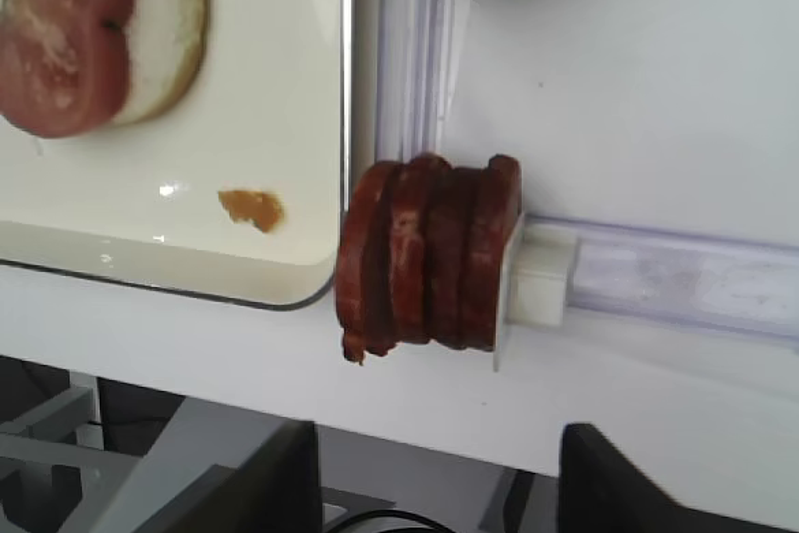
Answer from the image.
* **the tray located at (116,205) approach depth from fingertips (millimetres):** 172
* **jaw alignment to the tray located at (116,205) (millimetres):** left by 132 and up by 5
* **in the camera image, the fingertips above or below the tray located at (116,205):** below
